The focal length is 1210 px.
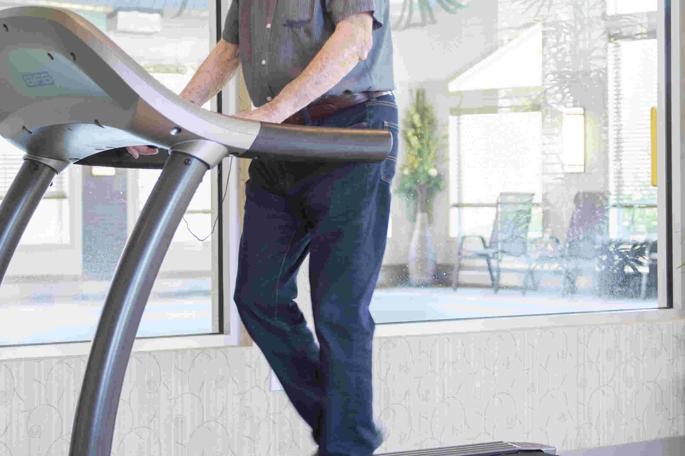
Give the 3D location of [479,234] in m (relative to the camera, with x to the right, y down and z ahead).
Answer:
(0.48, 0.02, 4.26)

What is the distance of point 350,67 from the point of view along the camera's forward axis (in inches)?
101

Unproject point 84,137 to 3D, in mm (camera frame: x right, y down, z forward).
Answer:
(-533, -186, 2477)

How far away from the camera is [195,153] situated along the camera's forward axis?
2225 millimetres

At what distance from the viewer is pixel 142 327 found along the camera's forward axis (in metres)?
3.56

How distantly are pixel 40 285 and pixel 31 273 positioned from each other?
42 millimetres

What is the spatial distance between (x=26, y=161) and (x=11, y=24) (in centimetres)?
51

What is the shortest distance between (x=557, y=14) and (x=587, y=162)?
21.6 inches

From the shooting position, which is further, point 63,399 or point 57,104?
point 63,399

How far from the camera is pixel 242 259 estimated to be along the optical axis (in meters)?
2.82

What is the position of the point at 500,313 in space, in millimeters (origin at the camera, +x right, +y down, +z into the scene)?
(550, 296, 4264)

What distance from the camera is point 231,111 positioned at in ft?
11.8

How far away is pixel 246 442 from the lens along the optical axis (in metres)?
3.55

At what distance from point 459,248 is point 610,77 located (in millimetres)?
905

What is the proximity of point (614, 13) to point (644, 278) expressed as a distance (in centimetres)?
99

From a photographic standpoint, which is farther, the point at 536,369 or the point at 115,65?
the point at 536,369

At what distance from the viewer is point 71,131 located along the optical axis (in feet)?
8.01

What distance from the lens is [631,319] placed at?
4.50m

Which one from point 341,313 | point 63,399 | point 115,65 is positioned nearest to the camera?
point 115,65

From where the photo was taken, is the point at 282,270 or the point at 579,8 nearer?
the point at 282,270

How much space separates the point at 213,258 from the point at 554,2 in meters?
1.64

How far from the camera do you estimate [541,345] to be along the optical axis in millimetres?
4124

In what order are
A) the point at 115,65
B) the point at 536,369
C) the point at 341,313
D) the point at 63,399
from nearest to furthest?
the point at 115,65
the point at 341,313
the point at 63,399
the point at 536,369
